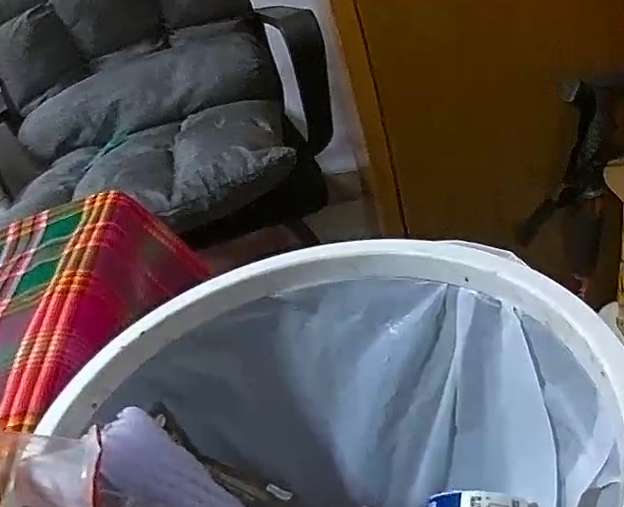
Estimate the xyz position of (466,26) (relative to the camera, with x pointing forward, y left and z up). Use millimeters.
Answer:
(484, -136, 208)

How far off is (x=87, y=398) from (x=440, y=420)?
6.72 inches

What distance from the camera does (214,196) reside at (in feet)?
1.958

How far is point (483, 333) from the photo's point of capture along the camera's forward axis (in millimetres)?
253

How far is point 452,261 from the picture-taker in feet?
0.848

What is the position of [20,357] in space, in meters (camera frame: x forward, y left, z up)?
(0.292, 0.161, -0.051)

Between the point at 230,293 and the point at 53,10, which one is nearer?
the point at 230,293

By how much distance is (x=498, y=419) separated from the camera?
0.255m

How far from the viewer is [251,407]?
29.8 cm

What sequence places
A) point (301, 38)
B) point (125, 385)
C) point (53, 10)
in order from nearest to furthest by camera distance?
point (125, 385), point (301, 38), point (53, 10)

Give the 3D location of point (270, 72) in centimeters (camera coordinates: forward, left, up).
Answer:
(83.1, 5.6, 26.8)

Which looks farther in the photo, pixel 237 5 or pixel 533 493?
pixel 237 5

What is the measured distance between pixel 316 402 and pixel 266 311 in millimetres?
56

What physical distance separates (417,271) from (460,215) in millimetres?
336

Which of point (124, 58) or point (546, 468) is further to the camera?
point (124, 58)

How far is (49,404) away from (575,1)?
1.713 ft

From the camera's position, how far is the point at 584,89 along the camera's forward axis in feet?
1.631

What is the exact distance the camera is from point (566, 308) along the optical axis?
21.0cm

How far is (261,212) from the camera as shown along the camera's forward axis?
642 mm

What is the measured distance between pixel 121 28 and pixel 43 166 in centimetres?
24.8

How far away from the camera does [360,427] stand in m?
0.296

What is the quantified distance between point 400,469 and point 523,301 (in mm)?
119

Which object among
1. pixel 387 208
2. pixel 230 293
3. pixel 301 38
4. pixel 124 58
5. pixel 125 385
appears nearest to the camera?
pixel 125 385
